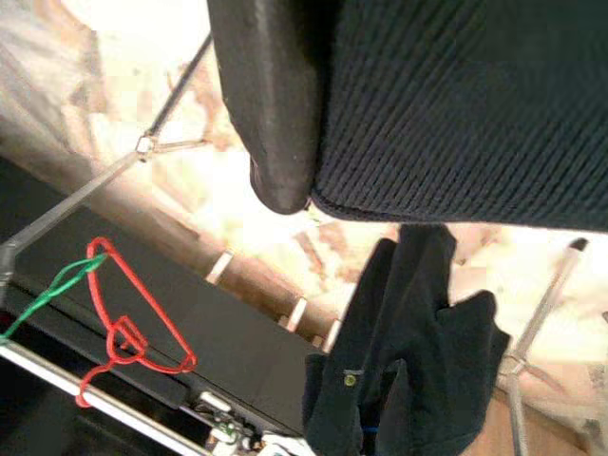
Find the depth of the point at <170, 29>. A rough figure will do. 963 mm
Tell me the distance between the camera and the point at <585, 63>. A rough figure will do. 59 mm
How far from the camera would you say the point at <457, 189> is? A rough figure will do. 78 mm
